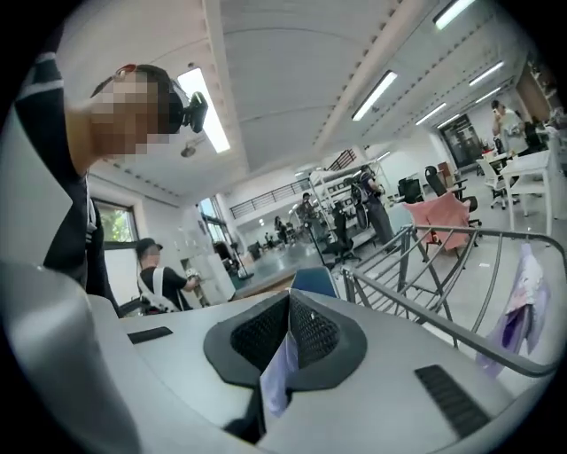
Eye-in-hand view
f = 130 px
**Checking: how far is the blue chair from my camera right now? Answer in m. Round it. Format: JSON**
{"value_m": 0.9}

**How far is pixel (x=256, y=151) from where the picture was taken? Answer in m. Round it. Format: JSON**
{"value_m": 2.6}

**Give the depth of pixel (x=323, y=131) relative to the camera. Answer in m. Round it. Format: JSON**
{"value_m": 2.7}

